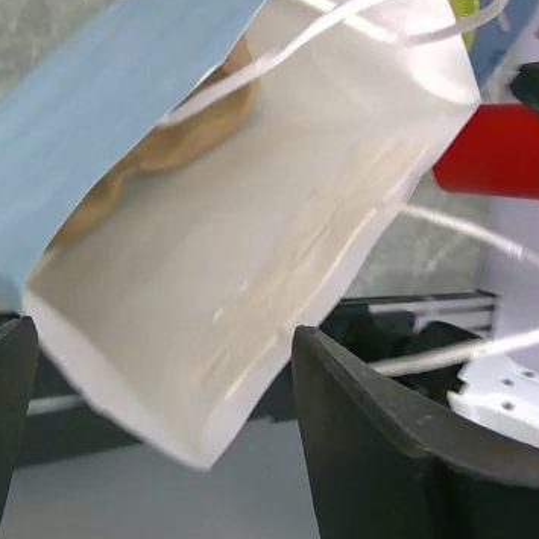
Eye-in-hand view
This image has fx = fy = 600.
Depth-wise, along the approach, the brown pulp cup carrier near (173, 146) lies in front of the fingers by 0.232 m.
